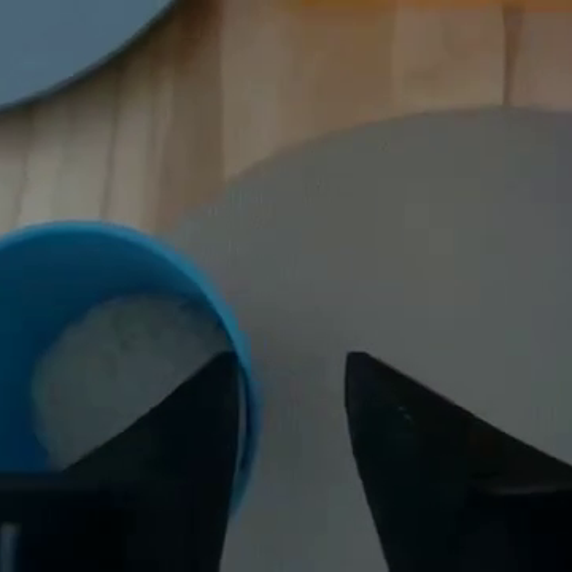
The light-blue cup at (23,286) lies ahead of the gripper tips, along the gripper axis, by 1.1 in.
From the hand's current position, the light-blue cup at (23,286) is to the left.
